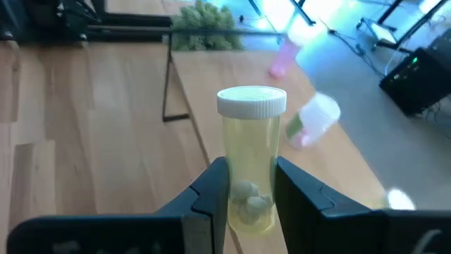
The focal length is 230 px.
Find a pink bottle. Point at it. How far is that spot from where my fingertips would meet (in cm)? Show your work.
Where the fingertips would meet: pixel (252, 166), depth ≈ 10.9 cm
Pink bottle: pixel (290, 48), depth ≈ 29.1 cm
Forward = object depth − fingertip depth = 29.1 − 10.9 = 18.2 cm
Right of the fingertips ≈ 6.6 cm
Down from the fingertips ≈ -12.0 cm
Straight-line distance = √(forward² + right² + down²) = √(18.2² + 6.6² + (-12.0)²) = 22.8 cm
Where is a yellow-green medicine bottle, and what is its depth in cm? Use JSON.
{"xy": [252, 104], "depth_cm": 7.9}
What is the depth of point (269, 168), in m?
0.094
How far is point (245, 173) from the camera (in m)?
0.093
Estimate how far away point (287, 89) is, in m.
0.316
